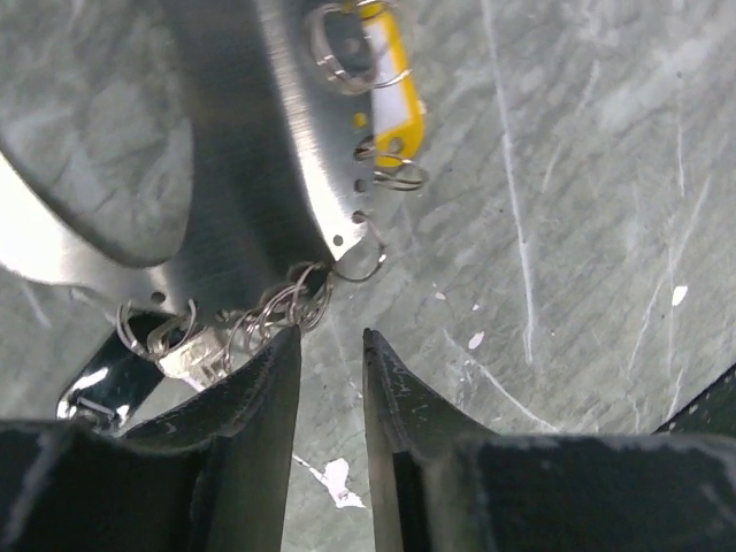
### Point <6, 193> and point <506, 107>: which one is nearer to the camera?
Point <6, 193>.

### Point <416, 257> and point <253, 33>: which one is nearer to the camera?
Point <253, 33>.

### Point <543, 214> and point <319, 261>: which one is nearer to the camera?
Point <319, 261>.

